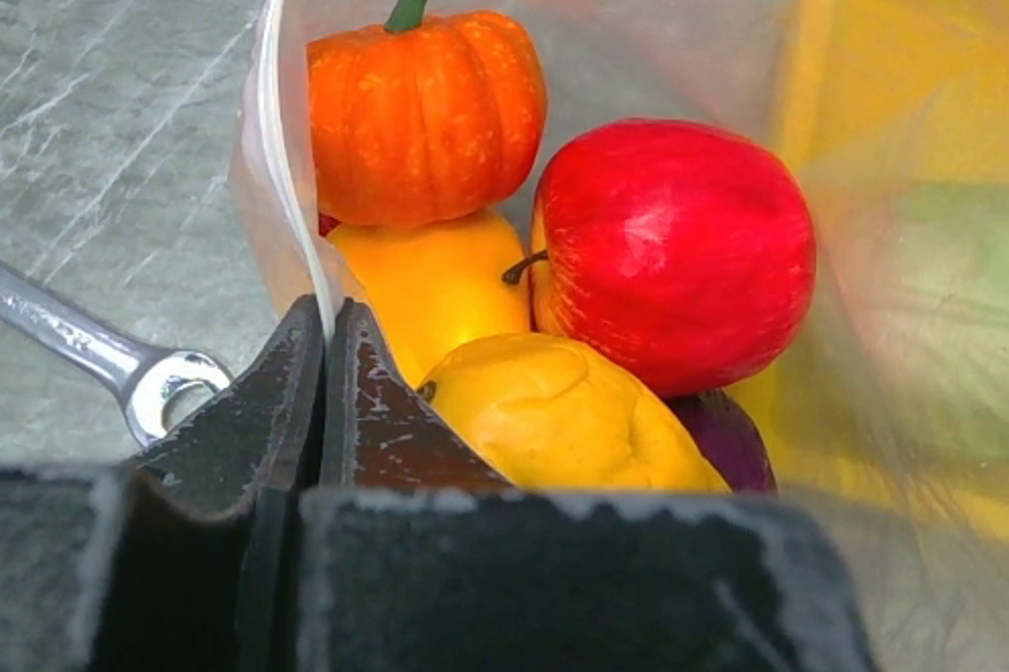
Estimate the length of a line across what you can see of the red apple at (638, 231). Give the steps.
True size ≈ 7.4 cm
Edges: (541, 179), (802, 320)
Size in pixels = √((802 − 541)² + (320 − 179)²) = 297 px
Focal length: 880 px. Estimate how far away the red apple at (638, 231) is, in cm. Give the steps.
Distance = focal length × true size ÷ size in pixels = 880 × 7.4 ÷ 297 = 21.9 cm
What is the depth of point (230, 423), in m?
0.09
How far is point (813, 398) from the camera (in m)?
0.30
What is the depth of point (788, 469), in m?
0.29
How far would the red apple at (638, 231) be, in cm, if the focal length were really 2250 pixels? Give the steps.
Distance = focal length × true size ÷ size in pixels = 2250 × 7.4 ÷ 297 = 56.1 cm
